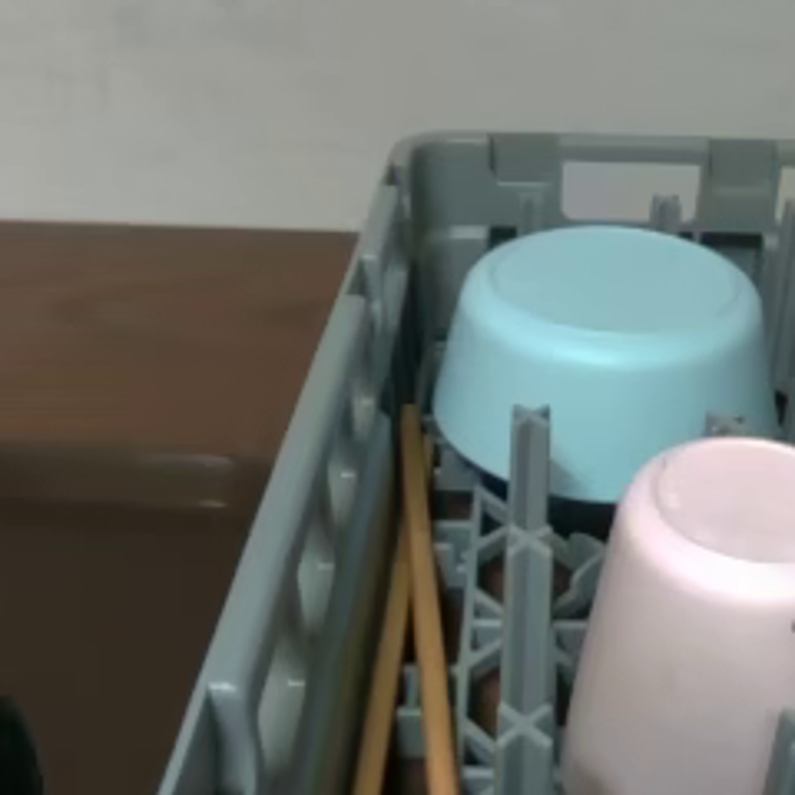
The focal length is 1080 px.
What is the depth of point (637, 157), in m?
0.459
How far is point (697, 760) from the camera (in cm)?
22.3
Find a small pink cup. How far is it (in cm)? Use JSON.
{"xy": [733, 637], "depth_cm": 21.0}
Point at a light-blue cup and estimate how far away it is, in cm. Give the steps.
Pixel: (607, 336)
Endpoints: (442, 364), (766, 364)
Size in the image = 766 - 442 = 324 px
Real size ≈ 10.3 cm
Depth = focal length * real size / size in the image = 1080 * 10.3 / 324 = 34.3 cm
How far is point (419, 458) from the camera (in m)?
0.372
